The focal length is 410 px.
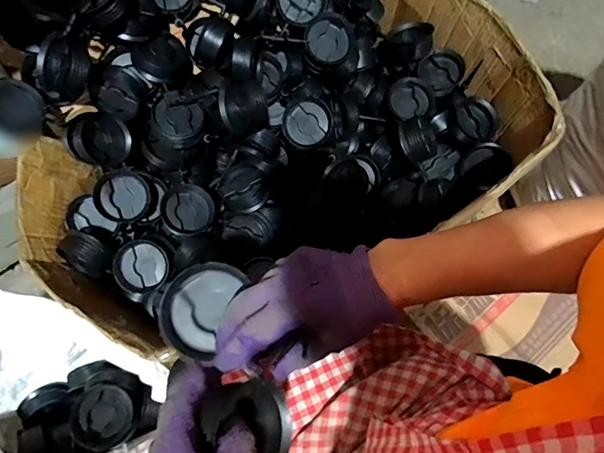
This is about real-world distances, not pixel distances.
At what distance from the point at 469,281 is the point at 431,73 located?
51.5cm

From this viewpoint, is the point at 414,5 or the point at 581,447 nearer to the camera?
the point at 581,447

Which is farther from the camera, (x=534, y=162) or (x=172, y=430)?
(x=534, y=162)

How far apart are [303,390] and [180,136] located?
358mm

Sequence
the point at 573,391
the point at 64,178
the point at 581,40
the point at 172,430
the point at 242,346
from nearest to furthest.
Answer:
1. the point at 573,391
2. the point at 172,430
3. the point at 242,346
4. the point at 64,178
5. the point at 581,40

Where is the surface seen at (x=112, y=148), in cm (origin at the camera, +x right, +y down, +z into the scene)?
(-28.0, -11.5, 60.6)

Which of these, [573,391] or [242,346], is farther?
[242,346]

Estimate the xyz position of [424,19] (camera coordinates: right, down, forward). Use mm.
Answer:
(201, -340, 674)

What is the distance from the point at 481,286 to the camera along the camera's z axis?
0.306 meters

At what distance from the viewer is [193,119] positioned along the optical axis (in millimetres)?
565

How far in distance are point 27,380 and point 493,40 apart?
2.820 feet

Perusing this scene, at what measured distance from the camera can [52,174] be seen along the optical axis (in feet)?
1.934

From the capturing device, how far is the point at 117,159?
614mm

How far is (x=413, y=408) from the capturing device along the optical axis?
40.0 cm

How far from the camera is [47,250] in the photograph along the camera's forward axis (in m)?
0.563

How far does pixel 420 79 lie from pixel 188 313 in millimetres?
538

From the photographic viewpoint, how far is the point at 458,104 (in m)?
0.676

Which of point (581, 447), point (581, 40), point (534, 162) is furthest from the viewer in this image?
point (581, 40)

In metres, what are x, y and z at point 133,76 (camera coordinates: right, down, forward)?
(-0.239, -0.212, 0.580)

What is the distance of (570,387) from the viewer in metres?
0.213

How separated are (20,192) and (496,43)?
0.696 meters

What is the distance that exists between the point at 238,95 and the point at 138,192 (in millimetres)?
209

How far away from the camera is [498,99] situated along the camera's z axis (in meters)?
0.642
